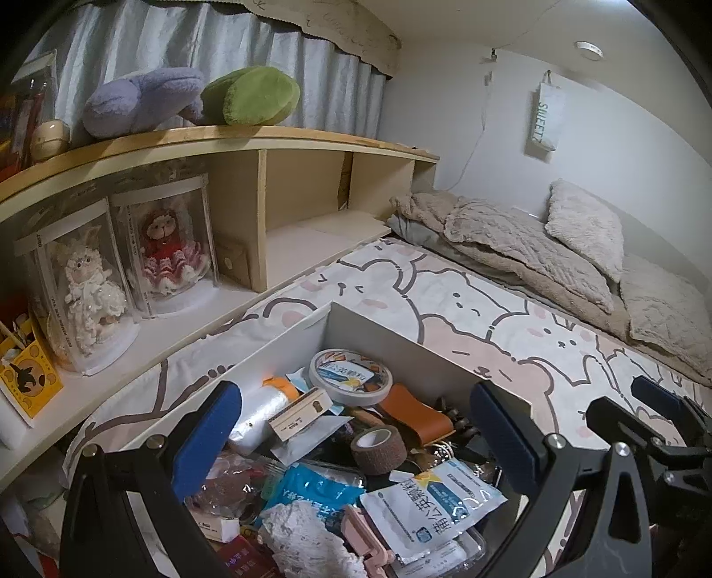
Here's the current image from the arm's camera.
1. Which is farther from the spot the photo was taken from, the surface at (192,189) or the surface at (498,140)?
the surface at (498,140)
2. Camera-to-surface at (508,244) range?
about 73.2 centimetres
3. Has the surface at (253,251) got more than 100 centimetres of space between it and the camera?
no
4. please estimate depth for the surface at (356,340)
about 31.9 centimetres
5. How far is the surface at (151,396) from me, looking through this camera?
about 26.4 centimetres
6. what is distance of the surface at (237,140) to the camera
about 29.1 centimetres
7. Using depth, how far is the surface at (508,244) from the surface at (356,340)?
about 67.0 centimetres
8. how far the surface at (253,251) from the surface at (192,189)
about 14.9 centimetres
